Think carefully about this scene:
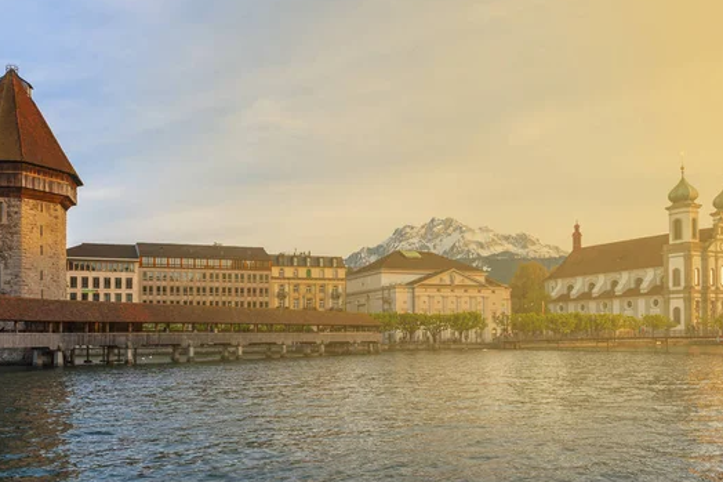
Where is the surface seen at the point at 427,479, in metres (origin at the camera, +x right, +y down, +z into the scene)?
(1.62, 5.90, 21.49)

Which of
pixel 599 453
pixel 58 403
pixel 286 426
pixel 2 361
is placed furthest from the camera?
pixel 2 361

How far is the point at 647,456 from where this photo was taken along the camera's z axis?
79.9ft

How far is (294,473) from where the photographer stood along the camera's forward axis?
22.3 metres

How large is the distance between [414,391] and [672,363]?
36671 mm

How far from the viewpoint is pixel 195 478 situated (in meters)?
21.5

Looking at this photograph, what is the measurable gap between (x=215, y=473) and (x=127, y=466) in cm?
257

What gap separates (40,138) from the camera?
243 feet

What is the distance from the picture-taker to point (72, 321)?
64.4 m

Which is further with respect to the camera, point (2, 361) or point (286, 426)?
point (2, 361)

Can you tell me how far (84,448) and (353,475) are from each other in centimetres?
859

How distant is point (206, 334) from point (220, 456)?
174 ft

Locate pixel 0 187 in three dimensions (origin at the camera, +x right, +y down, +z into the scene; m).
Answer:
(-28.48, -4.25, 68.51)

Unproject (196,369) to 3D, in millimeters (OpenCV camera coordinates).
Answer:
(-12087, 9407, 63737)

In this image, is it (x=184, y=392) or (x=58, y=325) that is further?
(x=58, y=325)

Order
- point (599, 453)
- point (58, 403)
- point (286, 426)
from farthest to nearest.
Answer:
point (58, 403), point (286, 426), point (599, 453)

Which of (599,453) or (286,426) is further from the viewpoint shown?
(286,426)

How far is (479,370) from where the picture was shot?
211 feet

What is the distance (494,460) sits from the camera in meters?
24.0

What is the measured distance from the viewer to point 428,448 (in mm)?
26041

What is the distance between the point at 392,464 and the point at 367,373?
3643 cm

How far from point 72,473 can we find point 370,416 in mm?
14132

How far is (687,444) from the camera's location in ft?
87.3
